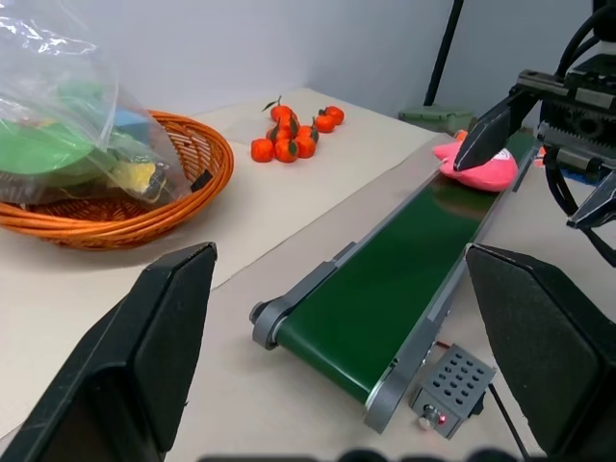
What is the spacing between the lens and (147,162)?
0.390 meters

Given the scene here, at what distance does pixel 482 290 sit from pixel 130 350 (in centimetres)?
8.1

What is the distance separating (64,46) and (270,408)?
1.117ft

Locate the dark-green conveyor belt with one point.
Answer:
[383, 289]

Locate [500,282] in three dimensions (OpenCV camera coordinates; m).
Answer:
(0.044, 0.011, 0.087)

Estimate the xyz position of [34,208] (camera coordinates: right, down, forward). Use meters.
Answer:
(-0.265, -0.024, 0.362)

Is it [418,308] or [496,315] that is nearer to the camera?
[496,315]

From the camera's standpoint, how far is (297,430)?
0.889 feet

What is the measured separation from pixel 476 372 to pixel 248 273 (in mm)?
231

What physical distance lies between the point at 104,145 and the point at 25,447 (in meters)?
0.315

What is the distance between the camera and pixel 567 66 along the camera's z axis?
21.3cm

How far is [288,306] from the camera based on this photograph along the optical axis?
0.923ft

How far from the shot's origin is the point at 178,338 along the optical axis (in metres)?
0.075

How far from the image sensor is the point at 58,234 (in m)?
0.325

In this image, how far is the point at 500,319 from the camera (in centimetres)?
8.7

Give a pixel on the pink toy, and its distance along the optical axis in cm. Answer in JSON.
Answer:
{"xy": [491, 174], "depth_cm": 45.6}

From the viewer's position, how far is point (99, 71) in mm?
320

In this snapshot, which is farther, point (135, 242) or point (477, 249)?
point (135, 242)

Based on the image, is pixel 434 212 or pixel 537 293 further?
pixel 434 212
